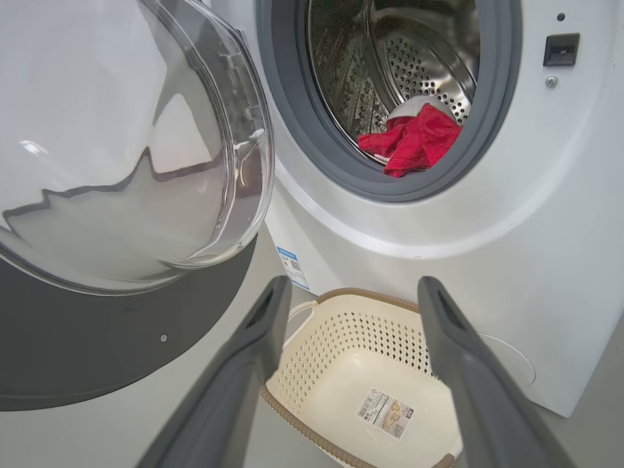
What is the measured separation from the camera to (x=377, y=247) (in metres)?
0.47

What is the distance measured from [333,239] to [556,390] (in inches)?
14.49

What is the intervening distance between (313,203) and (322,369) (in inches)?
11.40

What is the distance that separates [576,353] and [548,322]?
0.05 meters

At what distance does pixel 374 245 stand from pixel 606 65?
0.33 metres

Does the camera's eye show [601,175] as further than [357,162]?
No

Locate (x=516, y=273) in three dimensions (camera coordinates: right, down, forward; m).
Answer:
(0.217, 0.043, 0.320)

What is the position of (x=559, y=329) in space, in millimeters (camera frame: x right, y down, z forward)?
(266, 104, 317)

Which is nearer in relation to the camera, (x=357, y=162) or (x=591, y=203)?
(x=591, y=203)

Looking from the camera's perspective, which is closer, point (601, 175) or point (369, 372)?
point (601, 175)

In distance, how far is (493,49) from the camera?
24.0 centimetres

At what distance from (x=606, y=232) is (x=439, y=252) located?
0.569 feet

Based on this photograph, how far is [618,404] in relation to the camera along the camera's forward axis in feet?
1.29

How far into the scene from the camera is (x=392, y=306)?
491 millimetres

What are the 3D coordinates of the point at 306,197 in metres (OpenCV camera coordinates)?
(-0.009, -0.062, 0.540)

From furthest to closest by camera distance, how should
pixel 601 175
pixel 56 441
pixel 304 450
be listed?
pixel 56 441 > pixel 304 450 > pixel 601 175

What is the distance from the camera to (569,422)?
39.8cm

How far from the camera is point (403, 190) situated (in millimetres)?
387

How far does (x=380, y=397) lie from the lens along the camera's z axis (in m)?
0.50

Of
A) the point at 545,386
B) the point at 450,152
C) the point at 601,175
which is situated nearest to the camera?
the point at 601,175

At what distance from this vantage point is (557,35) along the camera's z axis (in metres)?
0.21

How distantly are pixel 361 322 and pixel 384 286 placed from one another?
0.09 meters

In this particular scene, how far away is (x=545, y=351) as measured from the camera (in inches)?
13.64
